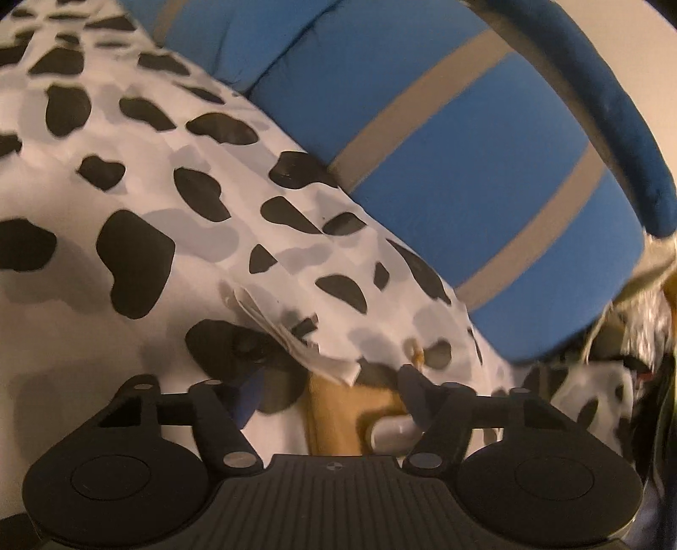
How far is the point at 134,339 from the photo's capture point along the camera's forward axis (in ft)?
0.473

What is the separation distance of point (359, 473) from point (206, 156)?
0.296 metres

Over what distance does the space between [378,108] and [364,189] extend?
0.338ft

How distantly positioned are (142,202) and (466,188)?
0.333m

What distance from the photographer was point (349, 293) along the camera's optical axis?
0.911ft

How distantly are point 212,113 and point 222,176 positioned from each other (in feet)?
0.314

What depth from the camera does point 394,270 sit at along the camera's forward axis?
0.324 m

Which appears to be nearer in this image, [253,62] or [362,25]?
[362,25]

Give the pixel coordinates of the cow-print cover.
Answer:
[127,191]

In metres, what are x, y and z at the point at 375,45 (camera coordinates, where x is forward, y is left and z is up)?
(0.299, -0.052, 0.306)

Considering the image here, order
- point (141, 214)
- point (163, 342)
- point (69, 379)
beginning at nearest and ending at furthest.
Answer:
point (69, 379) → point (163, 342) → point (141, 214)

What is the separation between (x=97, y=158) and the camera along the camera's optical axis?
17.9 cm

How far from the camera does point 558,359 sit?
1.252 ft

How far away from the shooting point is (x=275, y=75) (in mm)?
350

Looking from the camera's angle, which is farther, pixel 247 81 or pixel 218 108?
pixel 247 81

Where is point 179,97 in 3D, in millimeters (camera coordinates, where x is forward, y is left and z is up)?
(262, 164, 210)

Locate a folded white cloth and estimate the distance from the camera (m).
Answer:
(292, 339), 0.198 m

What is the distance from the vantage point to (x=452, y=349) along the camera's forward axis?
0.965 ft

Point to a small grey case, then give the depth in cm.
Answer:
(392,434), 19.5 cm

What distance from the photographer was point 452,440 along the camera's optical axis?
2.50 inches
